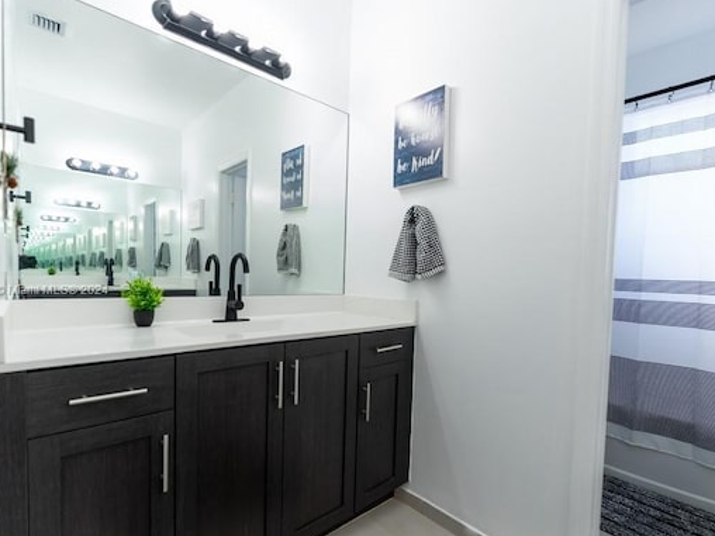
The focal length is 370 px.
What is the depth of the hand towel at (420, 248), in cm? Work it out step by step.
Endpoints: (416, 205), (416, 280)
Actual size ≈ 36.1 cm
Size in pixels = 280 - 205 = 75 px
Depth = focal length × actual size / size in pixels = 370 × 36.1 / 75 = 178.1 cm
